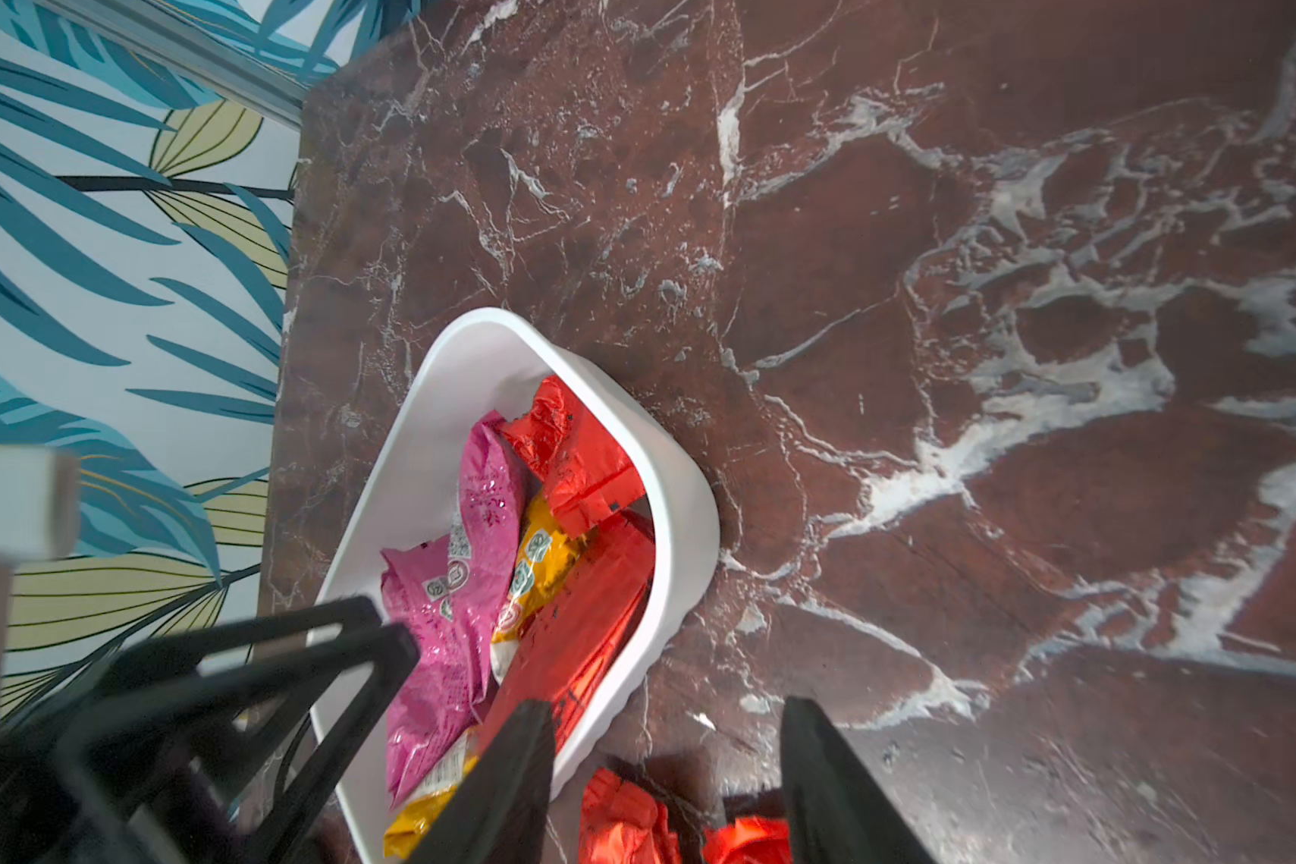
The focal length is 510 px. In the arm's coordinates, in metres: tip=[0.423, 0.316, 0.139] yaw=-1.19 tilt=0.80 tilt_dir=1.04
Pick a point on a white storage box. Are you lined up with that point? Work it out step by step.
White storage box: at (491, 359)
Where the gripper would land, going straight down: (835, 616)
Gap right in the picture ≈ -0.149 m
Gap up in the picture ≈ 0.105 m
Picture right, in the arm's axes = (cos(yaw), sin(yaw)) = (cos(-1.19), sin(-1.19)) = (0.372, -0.928)
Picture up, in the arm's axes = (-sin(yaw), cos(yaw)) = (0.928, 0.372)
Move = gap right · picture right + gap up · picture up = -0.149 · (0.372, -0.928) + 0.105 · (0.928, 0.372) = (0.042, 0.177) m
New position = tip + move = (0.423, 0.316) + (0.042, 0.177) = (0.465, 0.493) m
Distance to move = √(0.042² + 0.177²) = 0.182 m
Lined up (within 0.02 m)? 0.182 ≥ 0.02, so no
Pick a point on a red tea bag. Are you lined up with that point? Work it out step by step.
Red tea bag: at (582, 627)
Where the gripper would land, going straight down: (835, 616)
Gap right in the picture ≈ -0.077 m
Gap up in the picture ≈ -0.003 m
Picture right, in the arm's axes = (cos(yaw), sin(yaw)) = (cos(-1.19), sin(-1.19)) = (0.372, -0.928)
Picture up, in the arm's axes = (-sin(yaw), cos(yaw)) = (0.928, 0.372)
Move = gap right · picture right + gap up · picture up = -0.077 · (0.372, -0.928) + (-0.003) · (0.928, 0.372) = (-0.031, 0.070) m
New position = tip + move = (0.423, 0.316) + (-0.031, 0.070) = (0.392, 0.386) m
Distance to move = √((-0.031)² + 0.070²) = 0.077 m
Lined up (within 0.02 m)? 0.077 ≥ 0.02, so no
